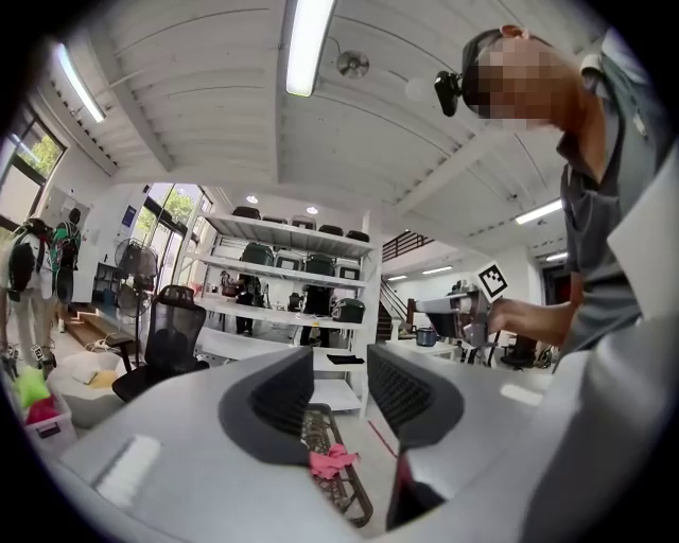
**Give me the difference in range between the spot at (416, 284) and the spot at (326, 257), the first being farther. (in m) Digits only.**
4.19

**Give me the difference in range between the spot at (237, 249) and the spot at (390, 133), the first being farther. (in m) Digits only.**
5.48

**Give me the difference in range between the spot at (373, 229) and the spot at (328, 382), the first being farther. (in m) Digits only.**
0.55

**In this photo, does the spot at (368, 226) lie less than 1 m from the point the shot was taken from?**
No

